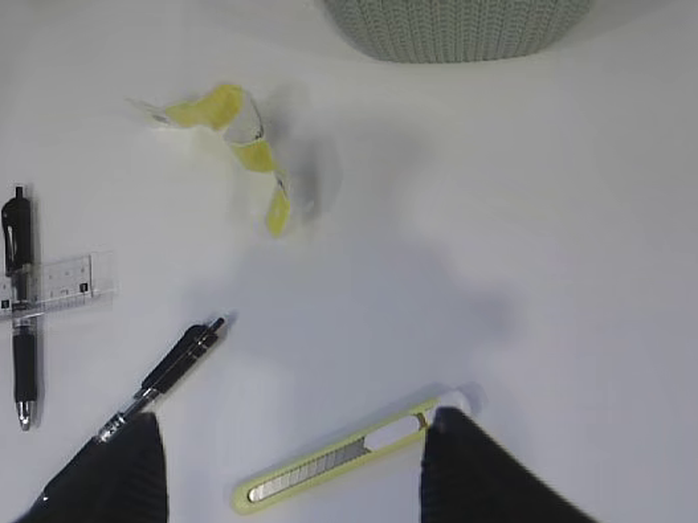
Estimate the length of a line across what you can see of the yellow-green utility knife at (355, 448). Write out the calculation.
Real size ~ 12.8 cm
Edges: (232, 504), (468, 399)
Size in pixels = sqrt((468 - 232)**2 + (504 - 399)**2) = 258 px
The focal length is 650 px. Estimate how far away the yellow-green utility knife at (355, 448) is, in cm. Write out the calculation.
Distance from the camera = focal length * real size / size in pixels = 650 * 12.8 / 258 = 32.2 cm
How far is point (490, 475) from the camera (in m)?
0.09
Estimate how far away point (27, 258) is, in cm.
39.1
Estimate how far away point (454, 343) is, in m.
0.33
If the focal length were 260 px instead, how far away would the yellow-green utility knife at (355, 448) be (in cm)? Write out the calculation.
Distance from the camera = focal length * real size / size in pixels = 260 * 12.8 / 258 = 12.9 cm
